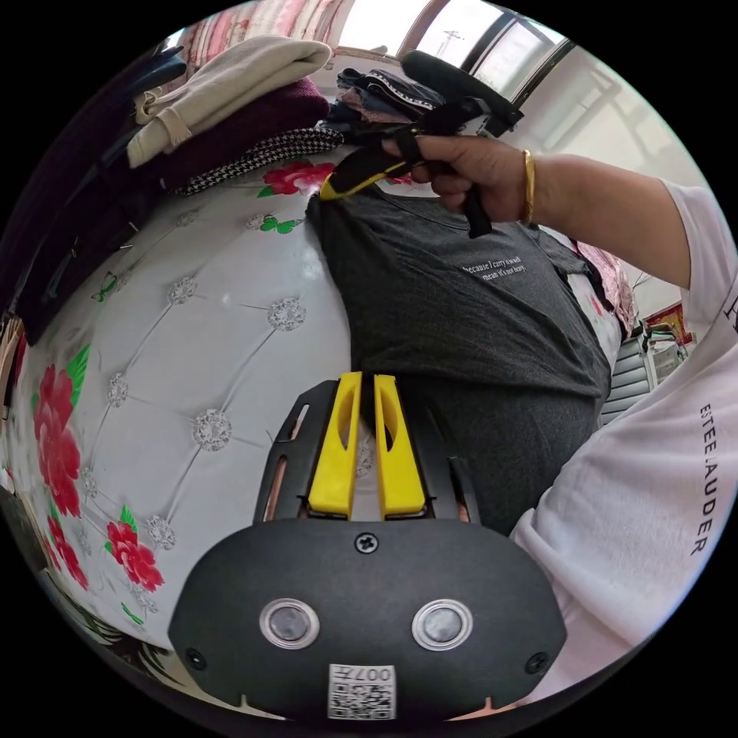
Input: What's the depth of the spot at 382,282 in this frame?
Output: 24.2 centimeters
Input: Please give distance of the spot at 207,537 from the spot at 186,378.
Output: 16.2 centimeters
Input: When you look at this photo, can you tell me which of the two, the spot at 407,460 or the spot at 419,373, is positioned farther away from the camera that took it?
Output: the spot at 419,373
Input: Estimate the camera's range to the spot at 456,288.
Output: 28.0 centimeters
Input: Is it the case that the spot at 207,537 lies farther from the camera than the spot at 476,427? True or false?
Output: false
